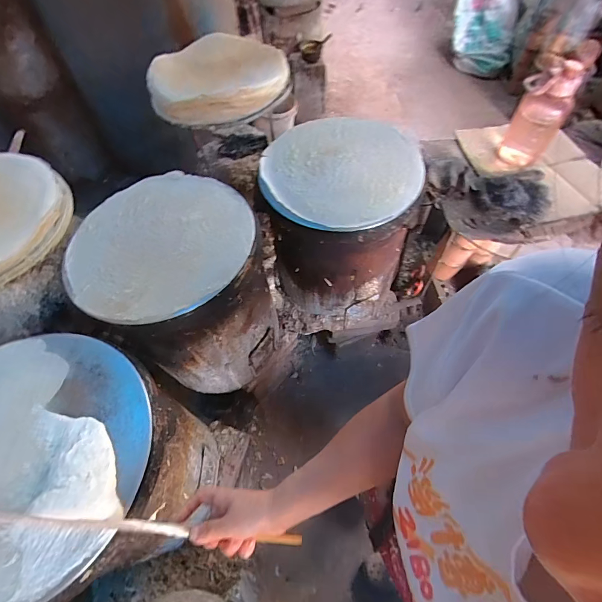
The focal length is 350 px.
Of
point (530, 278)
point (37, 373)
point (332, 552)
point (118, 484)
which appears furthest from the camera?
point (332, 552)

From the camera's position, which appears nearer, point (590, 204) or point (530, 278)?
point (530, 278)

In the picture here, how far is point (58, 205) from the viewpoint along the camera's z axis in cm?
79.7

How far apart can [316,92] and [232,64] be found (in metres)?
1.135

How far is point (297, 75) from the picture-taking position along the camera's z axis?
189.0 centimetres

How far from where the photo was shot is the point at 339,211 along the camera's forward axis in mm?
762

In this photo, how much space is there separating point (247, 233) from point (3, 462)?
1.707ft

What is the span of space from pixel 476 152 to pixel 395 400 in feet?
2.875

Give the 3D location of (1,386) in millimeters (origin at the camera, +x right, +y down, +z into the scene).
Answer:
(-465, 133, 547)

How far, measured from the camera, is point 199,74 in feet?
3.529

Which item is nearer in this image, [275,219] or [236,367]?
[275,219]

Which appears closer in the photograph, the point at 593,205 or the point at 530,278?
the point at 530,278

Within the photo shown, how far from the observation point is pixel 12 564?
1.434 ft

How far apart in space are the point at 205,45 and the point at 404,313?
1019 mm

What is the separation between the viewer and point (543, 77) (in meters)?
0.789

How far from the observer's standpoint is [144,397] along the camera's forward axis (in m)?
0.550

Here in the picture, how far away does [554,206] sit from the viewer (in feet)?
2.808

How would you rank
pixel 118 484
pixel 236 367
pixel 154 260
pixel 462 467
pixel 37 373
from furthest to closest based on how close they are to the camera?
pixel 236 367 → pixel 154 260 → pixel 37 373 → pixel 118 484 → pixel 462 467

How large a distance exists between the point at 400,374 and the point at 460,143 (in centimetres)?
86.8

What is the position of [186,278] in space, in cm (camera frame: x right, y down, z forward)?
(-20.8, -4.1, 64.0)

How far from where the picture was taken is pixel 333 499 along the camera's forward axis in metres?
0.426

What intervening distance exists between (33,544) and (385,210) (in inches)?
30.76

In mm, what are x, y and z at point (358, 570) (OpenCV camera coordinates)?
(184, 871, 1137)
